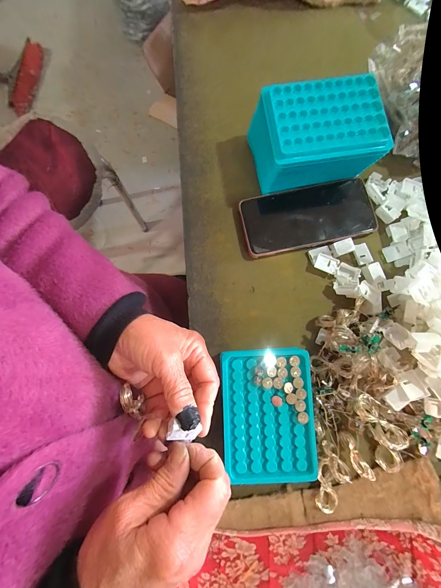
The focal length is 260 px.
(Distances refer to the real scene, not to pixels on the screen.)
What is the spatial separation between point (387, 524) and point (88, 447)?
312 millimetres

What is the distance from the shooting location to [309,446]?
27.2 cm

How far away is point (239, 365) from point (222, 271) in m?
0.12

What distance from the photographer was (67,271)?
239mm

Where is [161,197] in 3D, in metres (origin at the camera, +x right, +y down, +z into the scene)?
(-0.248, -0.406, 1.078)

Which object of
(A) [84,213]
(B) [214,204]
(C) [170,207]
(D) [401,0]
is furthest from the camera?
(C) [170,207]

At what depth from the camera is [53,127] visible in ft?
1.95

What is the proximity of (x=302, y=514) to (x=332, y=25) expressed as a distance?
0.66m

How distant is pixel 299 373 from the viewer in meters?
0.28

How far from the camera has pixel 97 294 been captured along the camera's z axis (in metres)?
0.24

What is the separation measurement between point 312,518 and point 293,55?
629 millimetres

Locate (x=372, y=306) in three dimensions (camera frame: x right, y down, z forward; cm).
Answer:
(17.7, 1.4, 30.0)

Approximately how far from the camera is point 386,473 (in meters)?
0.28

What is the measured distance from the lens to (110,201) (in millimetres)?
1075

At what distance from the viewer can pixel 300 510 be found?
0.904 ft

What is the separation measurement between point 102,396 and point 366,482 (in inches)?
11.62

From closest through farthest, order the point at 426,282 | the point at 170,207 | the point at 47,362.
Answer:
1. the point at 47,362
2. the point at 426,282
3. the point at 170,207

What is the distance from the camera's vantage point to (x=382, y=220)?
33.5 cm

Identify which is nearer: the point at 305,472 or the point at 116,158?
the point at 305,472

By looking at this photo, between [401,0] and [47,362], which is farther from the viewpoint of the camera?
[401,0]

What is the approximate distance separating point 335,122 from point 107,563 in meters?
0.42

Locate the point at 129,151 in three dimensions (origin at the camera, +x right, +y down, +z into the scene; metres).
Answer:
(-0.394, -0.617, 1.115)

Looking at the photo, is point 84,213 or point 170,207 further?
point 170,207
